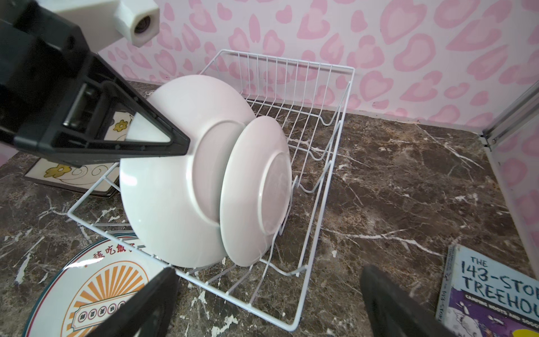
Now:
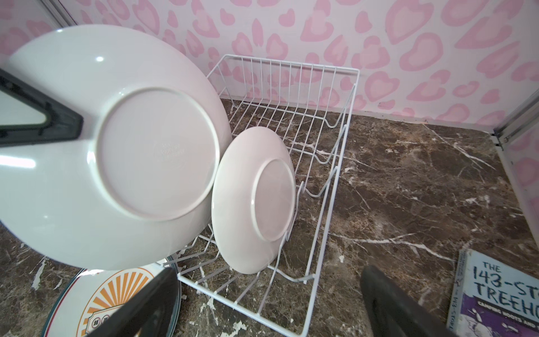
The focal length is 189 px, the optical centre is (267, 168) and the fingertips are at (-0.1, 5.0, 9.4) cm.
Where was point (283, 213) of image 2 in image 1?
[280, 207]
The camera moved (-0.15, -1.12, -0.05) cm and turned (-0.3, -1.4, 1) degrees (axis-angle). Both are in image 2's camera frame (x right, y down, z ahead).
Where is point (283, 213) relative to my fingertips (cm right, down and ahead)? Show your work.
Same point in image 1: (280, 207)
Lens distortion: small
Without the rotation = (280, 207) rotated by (0.3, 1.4, -1) degrees = (285, 206)
Parallax in y = 206 − 213 = -7 px, too small to triangulate
Depth by eye ≈ 26.0 cm
Right of the camera ≈ 2.2 cm
Down from the camera ≈ 5.8 cm
Offset = (right, down, depth) − fingertips = (2.2, 5.8, 26.0) − (-0.1, 5.0, 9.4) = (2.3, 0.8, 16.6) cm
If I closed now, would that point be between the fingertips? no
